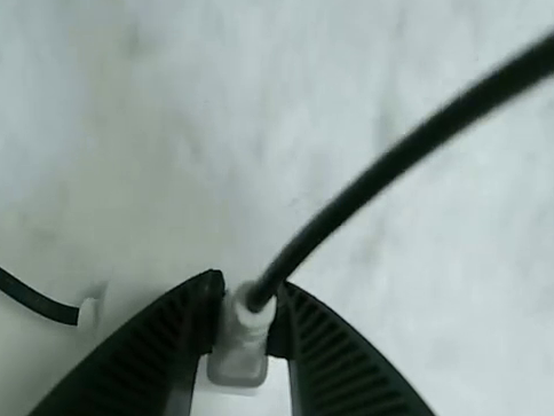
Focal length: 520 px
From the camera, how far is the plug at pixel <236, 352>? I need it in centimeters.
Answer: 12.3
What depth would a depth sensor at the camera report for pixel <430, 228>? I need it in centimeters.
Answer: 14.6
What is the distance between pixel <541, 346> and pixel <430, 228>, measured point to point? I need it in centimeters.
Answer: 4.3
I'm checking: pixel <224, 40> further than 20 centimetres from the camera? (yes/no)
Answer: No.
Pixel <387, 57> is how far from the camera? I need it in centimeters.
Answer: 14.9
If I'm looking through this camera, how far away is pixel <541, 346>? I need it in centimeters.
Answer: 14.3
